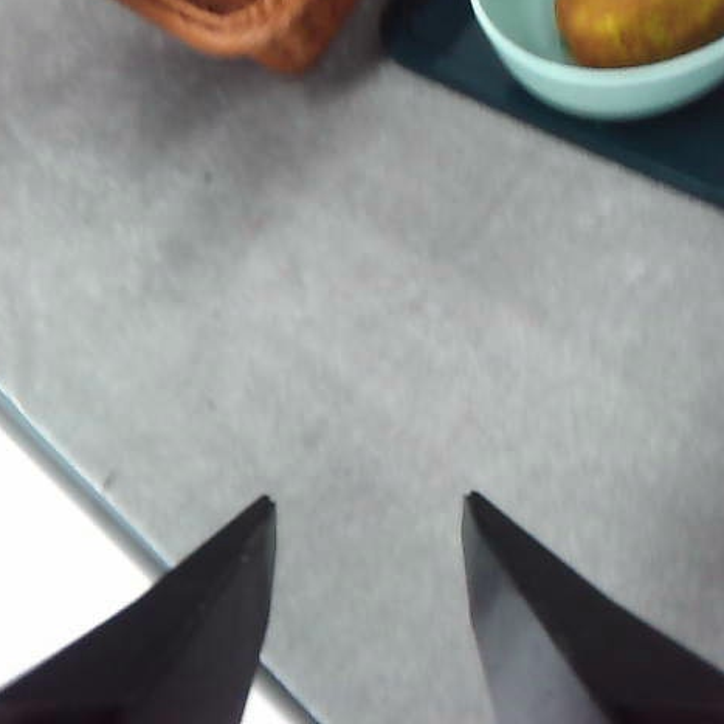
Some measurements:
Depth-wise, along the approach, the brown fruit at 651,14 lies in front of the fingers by 0.19m.
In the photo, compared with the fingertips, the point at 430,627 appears lower.
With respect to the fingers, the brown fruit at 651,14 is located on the right.
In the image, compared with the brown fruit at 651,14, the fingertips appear lower.
